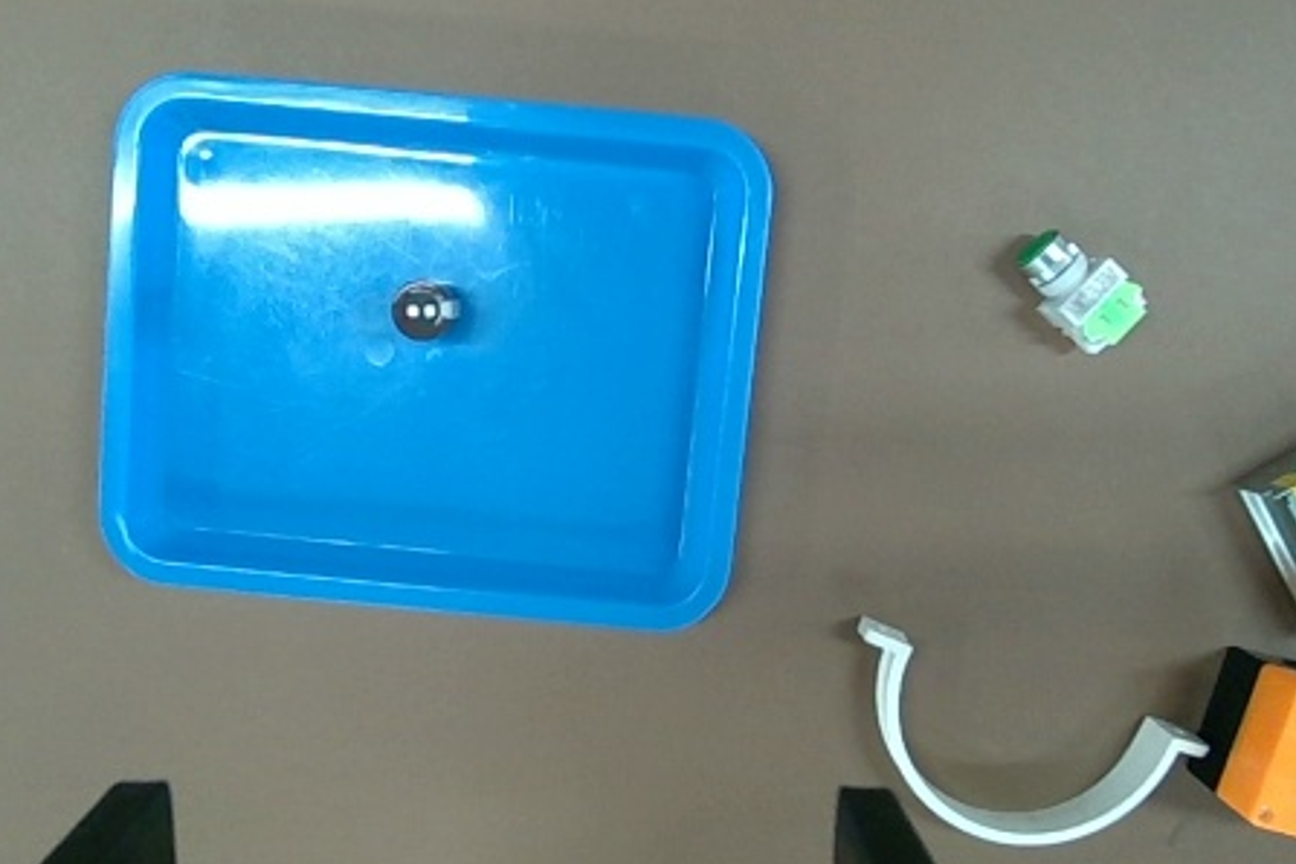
Query: narrower than 800 mm, the blue tray near column 511, row 436?
Result: yes
